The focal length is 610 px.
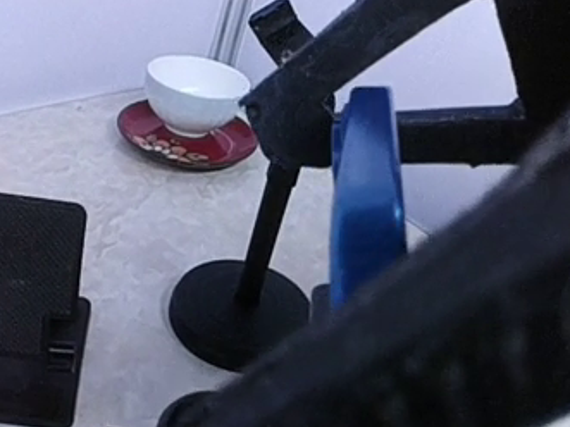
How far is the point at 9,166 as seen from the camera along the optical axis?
1.842ft

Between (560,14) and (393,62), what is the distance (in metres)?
0.632

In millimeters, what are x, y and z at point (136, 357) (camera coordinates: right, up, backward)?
(-104, -96, -404)

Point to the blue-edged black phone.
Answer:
[365, 205]

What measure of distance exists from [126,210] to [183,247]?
0.070 metres

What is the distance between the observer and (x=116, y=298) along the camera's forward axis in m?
0.448

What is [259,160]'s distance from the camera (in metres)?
0.694

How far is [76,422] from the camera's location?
1.136ft

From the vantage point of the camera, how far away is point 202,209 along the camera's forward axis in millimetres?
581

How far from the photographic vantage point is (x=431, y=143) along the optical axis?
0.124m

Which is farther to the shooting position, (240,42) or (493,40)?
(240,42)

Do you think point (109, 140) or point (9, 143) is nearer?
point (9, 143)

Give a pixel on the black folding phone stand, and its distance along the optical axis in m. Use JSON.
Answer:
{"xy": [26, 309], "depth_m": 0.331}

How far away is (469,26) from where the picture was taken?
0.642 m

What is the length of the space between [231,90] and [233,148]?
7.0cm

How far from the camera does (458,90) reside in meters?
0.670

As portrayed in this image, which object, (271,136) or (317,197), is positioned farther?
(317,197)

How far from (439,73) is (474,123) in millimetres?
594

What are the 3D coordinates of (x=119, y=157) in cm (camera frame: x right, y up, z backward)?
(-17.3, 6.0, -62.3)
